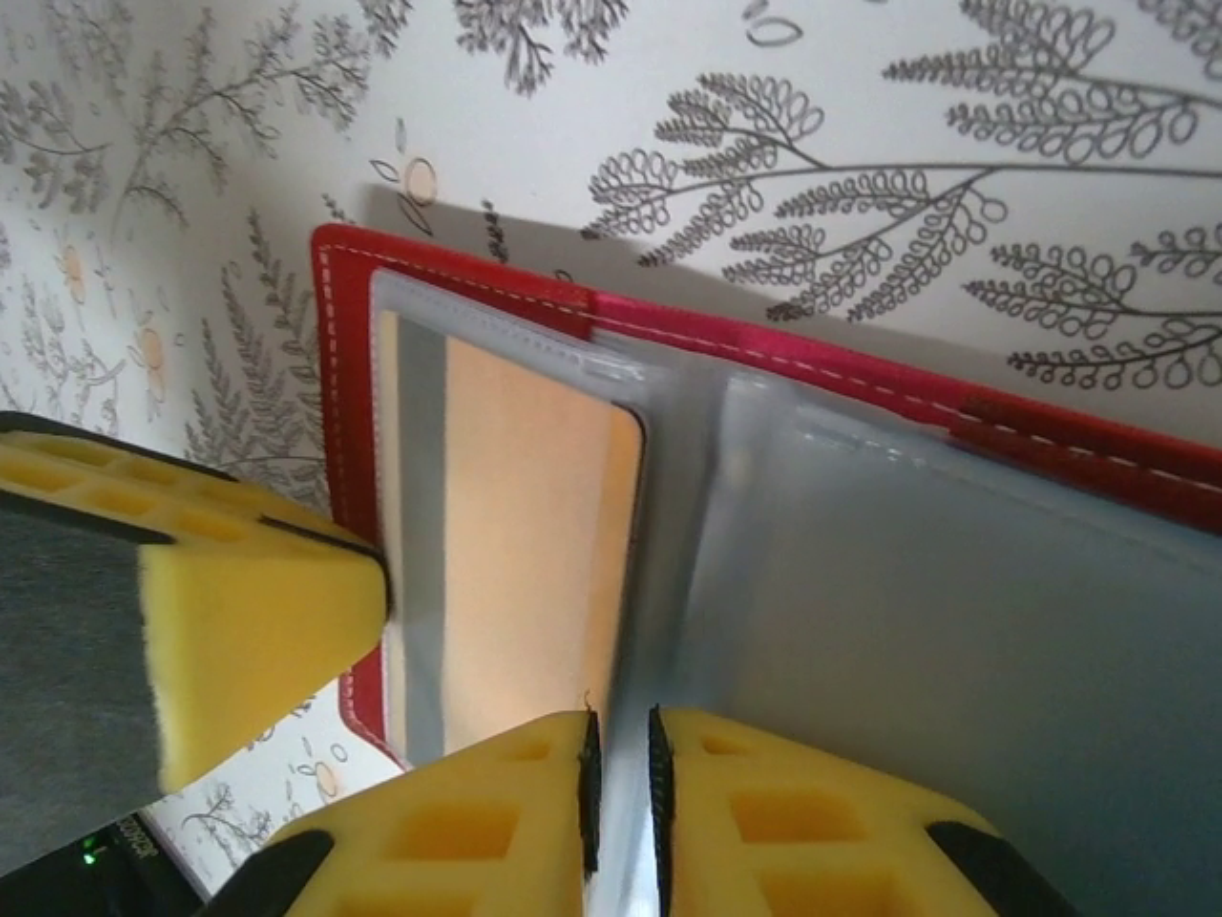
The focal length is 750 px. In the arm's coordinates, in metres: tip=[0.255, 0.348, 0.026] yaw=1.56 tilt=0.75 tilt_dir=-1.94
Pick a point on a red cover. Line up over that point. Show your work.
Red cover: at (1165, 476)
Spot straight below the gripper: (641, 731)
Offset right in the image ~ 0.050 m
Offset up in the image ~ 0.040 m
Image right, in the arm's axes = (cos(yaw), sin(yaw)) = (cos(1.56), sin(1.56)) = (0.011, 1.000)
Image up, in the arm's axes = (-sin(yaw), cos(yaw)) = (-1.000, 0.011)
Move = offset right * image right + offset up * image up = 0.050 * (0.011, 1.000) + 0.040 * (-1.000, 0.011) = (-0.039, 0.050) m
Goal = tip + move = (0.255, 0.348) + (-0.039, 0.050) = (0.216, 0.398) m
Length of the move = sqrt((-0.039)**2 + 0.050**2) = 0.063 m
Lined up to begin with (within 0.02 m)? 0.063 >= 0.02, so no
